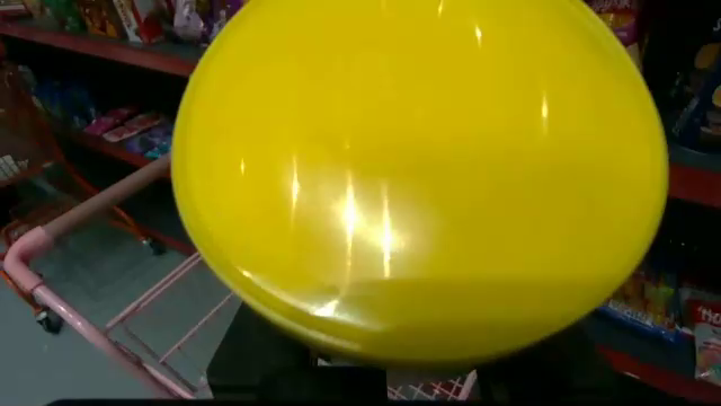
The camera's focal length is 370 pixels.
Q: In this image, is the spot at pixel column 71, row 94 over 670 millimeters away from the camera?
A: Yep.
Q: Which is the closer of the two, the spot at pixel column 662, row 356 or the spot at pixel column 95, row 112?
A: The spot at pixel column 662, row 356.
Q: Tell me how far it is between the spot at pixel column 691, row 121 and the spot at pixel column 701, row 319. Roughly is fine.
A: Around 451 millimeters.
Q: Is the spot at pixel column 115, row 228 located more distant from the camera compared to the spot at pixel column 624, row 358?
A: Yep.
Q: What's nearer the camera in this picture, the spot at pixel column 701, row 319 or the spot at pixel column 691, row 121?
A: The spot at pixel column 691, row 121.
